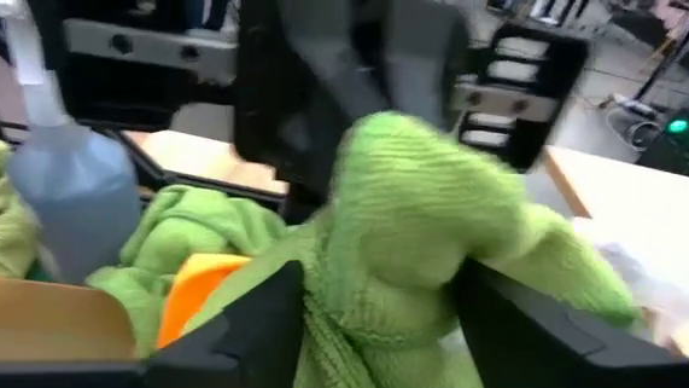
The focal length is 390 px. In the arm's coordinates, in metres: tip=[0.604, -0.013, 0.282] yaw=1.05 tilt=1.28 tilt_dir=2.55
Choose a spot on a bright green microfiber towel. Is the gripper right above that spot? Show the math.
Bright green microfiber towel: at (403, 230)
Going straight down, the gripper lands at: (377, 282)
Error right in the image: about -0.003 m
Error up in the image: about -0.012 m, after correcting for the viewing angle (in raw pixels, the point is above the landing spot)
Image right, in the arm's axes = (cos(yaw), sin(yaw)) = (cos(1.05), sin(1.05)) = (0.498, 0.867)
Image up, in the arm's axes = (-sin(yaw), cos(yaw)) = (-0.867, 0.498)
Move = error right * image right + error up * image up = -0.003 * (0.498, 0.867) + (-0.012) * (-0.867, 0.498) = (0.009, -0.009) m
New position = tip + move = (0.604, -0.013) + (0.009, -0.009) = (0.613, -0.022) m
Length of the move = sqrt(0.009^2 + (-0.009)^2) = 0.013 m
Lined up (within 0.02 m)? 0.013 < 0.02, so yes
